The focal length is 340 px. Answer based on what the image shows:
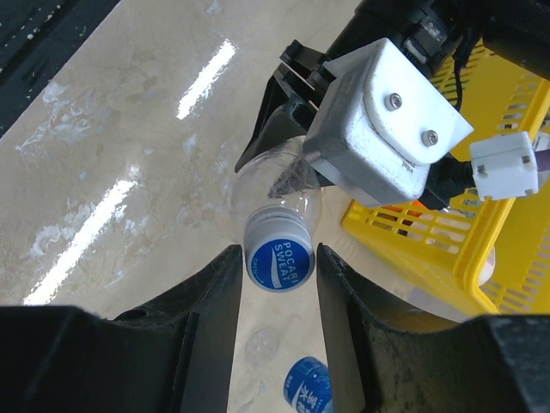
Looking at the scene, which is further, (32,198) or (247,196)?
(32,198)

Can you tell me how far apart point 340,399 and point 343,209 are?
480 mm

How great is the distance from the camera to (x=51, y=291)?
0.346 m

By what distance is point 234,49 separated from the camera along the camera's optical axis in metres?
0.407

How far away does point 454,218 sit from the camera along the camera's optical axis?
0.399 m

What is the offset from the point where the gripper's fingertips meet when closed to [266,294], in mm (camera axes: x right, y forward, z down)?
(-21, 353, 105)

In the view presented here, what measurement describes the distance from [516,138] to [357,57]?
6.2 cm

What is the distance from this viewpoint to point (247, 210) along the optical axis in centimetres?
16.5

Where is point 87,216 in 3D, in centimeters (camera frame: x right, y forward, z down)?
(-20.4, 35.2, 0.5)

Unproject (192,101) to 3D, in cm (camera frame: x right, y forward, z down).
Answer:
(-10.4, 39.1, -12.7)

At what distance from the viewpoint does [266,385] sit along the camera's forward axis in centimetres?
53.4

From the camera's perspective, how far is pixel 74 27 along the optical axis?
317mm

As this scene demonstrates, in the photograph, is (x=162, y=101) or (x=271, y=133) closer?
(x=271, y=133)

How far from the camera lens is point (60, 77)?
318 mm

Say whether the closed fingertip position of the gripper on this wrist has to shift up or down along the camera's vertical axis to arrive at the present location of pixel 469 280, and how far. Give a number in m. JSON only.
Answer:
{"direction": "down", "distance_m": 0.052}

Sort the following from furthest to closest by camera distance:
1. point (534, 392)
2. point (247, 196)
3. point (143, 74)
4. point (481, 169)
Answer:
point (143, 74)
point (247, 196)
point (481, 169)
point (534, 392)

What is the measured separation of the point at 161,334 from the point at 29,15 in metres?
0.370

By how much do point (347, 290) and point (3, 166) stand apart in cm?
35.4

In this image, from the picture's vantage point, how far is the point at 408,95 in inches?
4.50

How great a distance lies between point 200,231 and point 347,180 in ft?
1.086

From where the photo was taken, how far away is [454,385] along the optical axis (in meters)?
0.036

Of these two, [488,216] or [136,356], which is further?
[488,216]

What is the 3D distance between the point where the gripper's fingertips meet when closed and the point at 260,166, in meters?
0.049

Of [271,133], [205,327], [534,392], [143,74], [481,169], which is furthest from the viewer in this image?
[143,74]

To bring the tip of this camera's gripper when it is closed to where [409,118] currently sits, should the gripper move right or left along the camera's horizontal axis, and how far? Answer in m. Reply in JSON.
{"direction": "right", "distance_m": 0.044}

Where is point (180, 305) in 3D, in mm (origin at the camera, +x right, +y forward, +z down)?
(-25, 83, 23)

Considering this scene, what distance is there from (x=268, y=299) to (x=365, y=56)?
43.1cm
